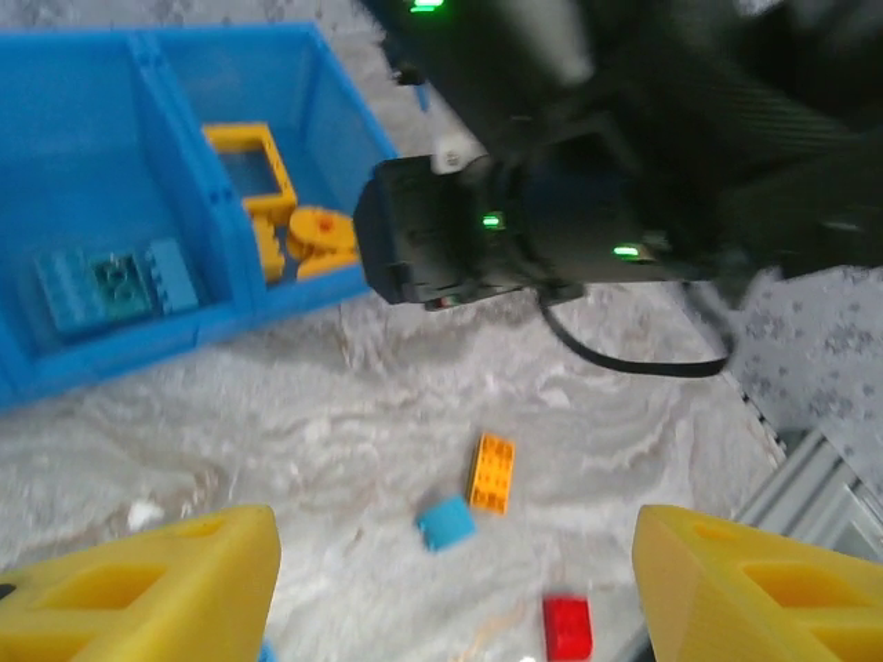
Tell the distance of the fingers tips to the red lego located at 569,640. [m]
about 0.389m
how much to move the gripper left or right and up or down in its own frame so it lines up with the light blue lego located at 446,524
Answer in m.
left 0.006m, down 0.240m
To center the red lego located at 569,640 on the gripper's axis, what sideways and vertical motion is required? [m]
right 0.089m, down 0.321m
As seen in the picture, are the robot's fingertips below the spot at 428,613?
no
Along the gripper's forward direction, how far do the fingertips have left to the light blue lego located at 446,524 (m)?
about 0.241m
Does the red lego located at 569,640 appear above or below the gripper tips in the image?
below
